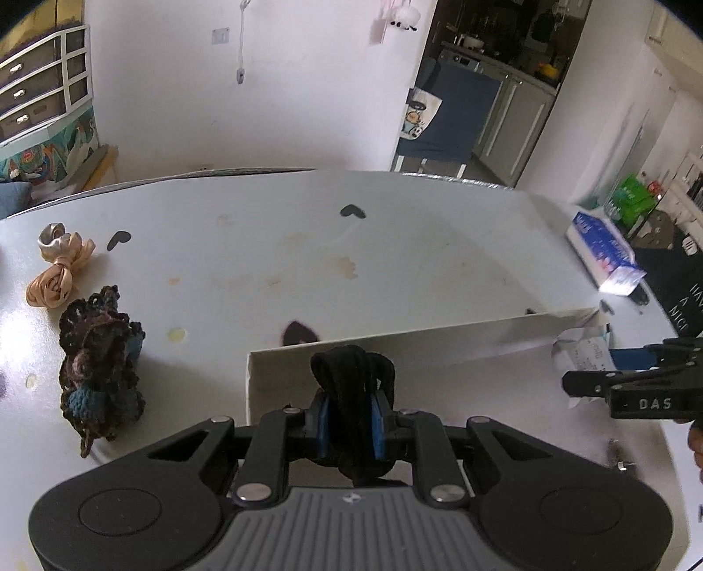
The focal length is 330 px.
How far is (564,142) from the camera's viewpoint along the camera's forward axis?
135.2 centimetres

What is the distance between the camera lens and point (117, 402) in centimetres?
15.1

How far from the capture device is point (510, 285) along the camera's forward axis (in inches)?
12.68

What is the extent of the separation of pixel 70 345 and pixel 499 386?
306 millimetres

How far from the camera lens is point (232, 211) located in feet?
1.044

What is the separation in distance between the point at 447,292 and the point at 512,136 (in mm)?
2132

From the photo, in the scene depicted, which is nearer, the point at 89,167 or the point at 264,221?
the point at 264,221

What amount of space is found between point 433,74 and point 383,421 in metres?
1.328

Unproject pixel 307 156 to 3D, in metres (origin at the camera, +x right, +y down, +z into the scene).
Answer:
(-0.164, -0.627, 1.130)

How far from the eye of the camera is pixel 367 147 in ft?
3.807

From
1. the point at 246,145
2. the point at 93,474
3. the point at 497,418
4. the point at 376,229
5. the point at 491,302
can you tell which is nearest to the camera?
the point at 93,474

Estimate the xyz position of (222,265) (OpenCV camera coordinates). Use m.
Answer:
(-0.113, -0.049, 0.273)

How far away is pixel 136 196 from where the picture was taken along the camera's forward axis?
0.316 m

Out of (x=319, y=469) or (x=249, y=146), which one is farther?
(x=249, y=146)

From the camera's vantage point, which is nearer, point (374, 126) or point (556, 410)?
point (556, 410)

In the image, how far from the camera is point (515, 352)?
10.35 inches

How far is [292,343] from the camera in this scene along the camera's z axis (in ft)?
0.785

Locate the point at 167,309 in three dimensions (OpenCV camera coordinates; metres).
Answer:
(-0.148, -0.009, 0.236)

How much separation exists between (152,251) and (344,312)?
0.194 meters

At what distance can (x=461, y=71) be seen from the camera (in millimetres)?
949

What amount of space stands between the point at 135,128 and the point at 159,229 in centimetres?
97.8

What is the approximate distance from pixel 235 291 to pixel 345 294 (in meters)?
0.091

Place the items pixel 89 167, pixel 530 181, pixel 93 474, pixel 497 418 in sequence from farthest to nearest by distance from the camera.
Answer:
pixel 530 181
pixel 89 167
pixel 497 418
pixel 93 474
